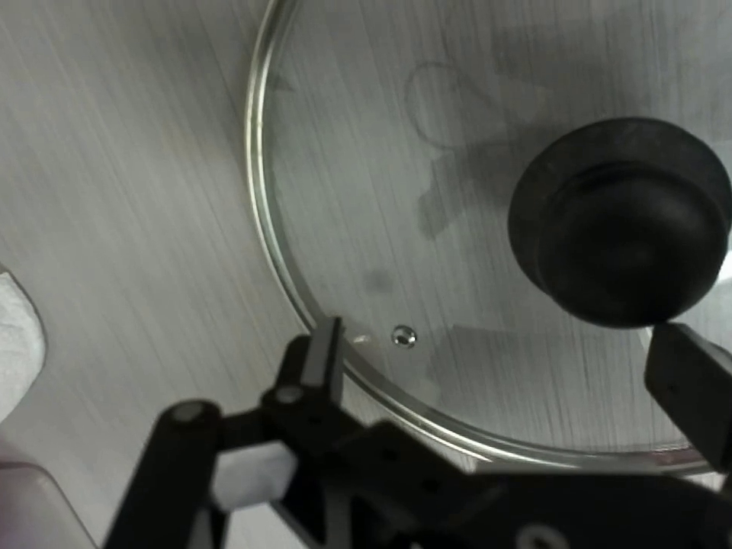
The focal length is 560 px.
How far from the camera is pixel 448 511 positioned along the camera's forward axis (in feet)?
0.264

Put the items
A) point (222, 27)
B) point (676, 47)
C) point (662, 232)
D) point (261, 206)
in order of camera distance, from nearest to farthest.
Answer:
point (662, 232) < point (676, 47) < point (222, 27) < point (261, 206)

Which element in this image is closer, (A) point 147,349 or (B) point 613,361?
(B) point 613,361

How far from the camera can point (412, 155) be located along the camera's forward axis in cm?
19.8

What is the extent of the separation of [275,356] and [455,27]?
0.511 feet

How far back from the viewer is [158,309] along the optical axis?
0.259 m

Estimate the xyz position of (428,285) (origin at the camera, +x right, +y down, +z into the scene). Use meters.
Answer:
(0.025, 0.004, 0.220)

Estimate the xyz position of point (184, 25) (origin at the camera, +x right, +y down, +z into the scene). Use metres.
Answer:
(-0.063, -0.087, 0.198)

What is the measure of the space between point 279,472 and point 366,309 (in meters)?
0.120

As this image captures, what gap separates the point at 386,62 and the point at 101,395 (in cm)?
22.3

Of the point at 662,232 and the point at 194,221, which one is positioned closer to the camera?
the point at 662,232

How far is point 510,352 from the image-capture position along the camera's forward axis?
0.224m

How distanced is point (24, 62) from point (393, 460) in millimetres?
218

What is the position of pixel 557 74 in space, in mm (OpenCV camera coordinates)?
(61, -63, 175)

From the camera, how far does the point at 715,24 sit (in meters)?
0.159

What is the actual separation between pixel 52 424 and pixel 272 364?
145mm

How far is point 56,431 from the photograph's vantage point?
12.40 inches

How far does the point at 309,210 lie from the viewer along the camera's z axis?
218 millimetres

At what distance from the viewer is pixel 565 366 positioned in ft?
0.724

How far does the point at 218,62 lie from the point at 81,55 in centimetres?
5.5

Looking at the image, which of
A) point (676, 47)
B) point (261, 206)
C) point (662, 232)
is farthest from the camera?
point (261, 206)

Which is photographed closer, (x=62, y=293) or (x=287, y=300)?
(x=287, y=300)

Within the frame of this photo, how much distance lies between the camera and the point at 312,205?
0.217m
